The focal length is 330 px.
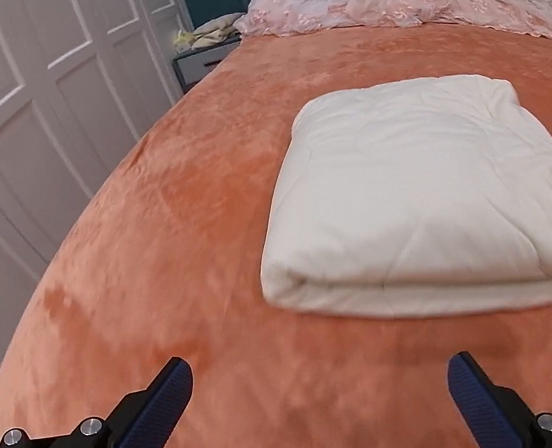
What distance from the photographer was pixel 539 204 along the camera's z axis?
0.157m

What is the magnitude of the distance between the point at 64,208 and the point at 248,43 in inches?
37.01

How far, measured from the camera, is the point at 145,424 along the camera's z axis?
0.245ft

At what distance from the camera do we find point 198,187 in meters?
0.443

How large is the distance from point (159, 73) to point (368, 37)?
3.836ft

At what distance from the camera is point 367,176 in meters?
0.215

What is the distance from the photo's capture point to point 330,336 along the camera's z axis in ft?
0.781

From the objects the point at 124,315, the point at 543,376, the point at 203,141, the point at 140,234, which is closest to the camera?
the point at 543,376

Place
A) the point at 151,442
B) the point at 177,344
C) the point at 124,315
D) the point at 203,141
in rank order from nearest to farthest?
the point at 151,442, the point at 177,344, the point at 124,315, the point at 203,141

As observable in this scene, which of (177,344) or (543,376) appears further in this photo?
(177,344)

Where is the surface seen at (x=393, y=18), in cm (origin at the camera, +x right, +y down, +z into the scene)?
(39.8, -77.9, 97.7)

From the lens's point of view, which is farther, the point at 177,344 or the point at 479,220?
the point at 177,344

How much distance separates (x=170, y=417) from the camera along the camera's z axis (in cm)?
8.9

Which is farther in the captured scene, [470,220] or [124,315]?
[124,315]

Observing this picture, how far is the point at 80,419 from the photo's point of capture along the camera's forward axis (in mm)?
228

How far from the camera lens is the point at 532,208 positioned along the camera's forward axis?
15.8cm

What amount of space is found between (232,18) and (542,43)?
1.464m

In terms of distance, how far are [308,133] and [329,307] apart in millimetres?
171

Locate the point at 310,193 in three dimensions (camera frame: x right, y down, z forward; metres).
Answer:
(0.024, -0.022, 0.233)

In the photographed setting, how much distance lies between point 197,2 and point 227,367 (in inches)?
84.29

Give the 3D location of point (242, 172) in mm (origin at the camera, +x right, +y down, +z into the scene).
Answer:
(-46, -71, 443)

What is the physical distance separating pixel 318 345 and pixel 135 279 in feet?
0.732

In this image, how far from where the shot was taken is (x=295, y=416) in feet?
0.651
